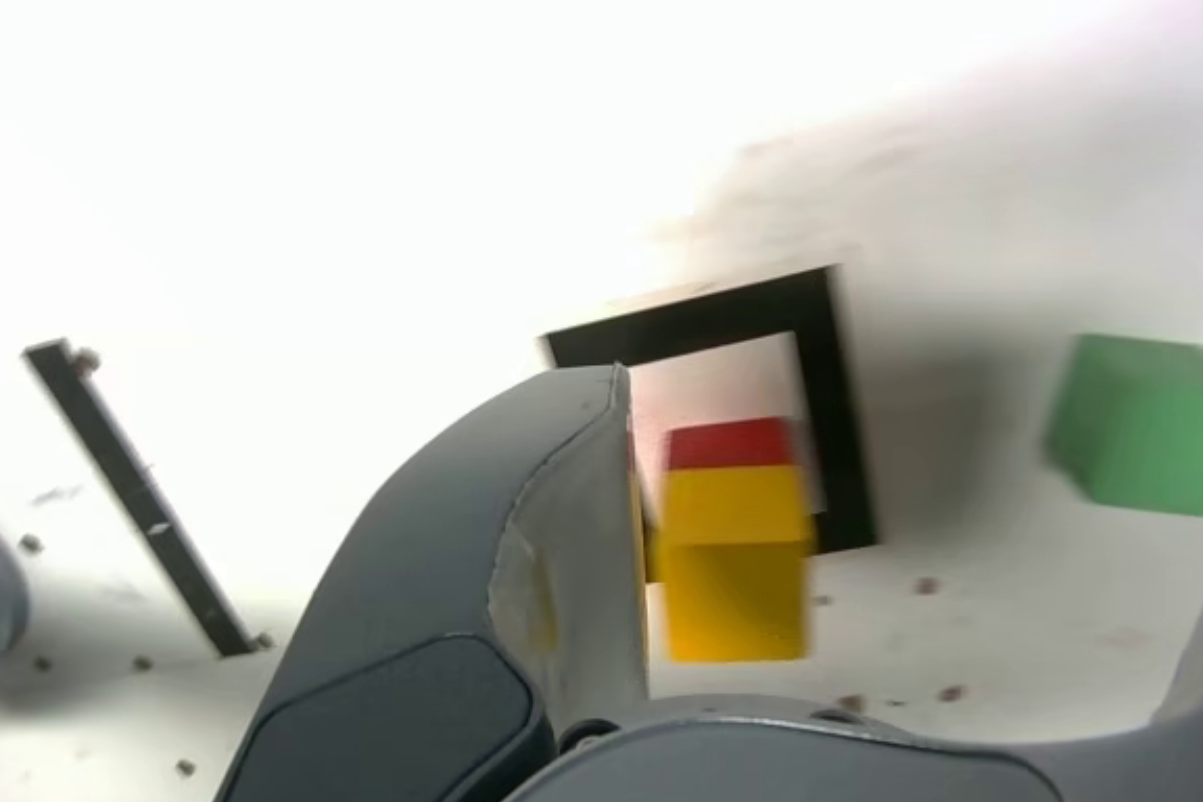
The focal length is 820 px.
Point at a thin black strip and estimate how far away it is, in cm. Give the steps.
Position in the image: (80, 406)
Endpoints: (43, 346), (243, 652)
Span in the image = sqrt((243 - 43)^2 + (652 - 346)^2) = 366 px
Real span ≈ 14.7 cm
Distance from the camera = focal length * real span / span in the image = 820 * 14.7 / 366 = 32.9 cm
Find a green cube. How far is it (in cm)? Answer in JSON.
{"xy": [1158, 427], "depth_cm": 22.4}
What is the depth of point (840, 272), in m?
0.253
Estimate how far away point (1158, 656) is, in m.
0.307
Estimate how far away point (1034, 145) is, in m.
0.230
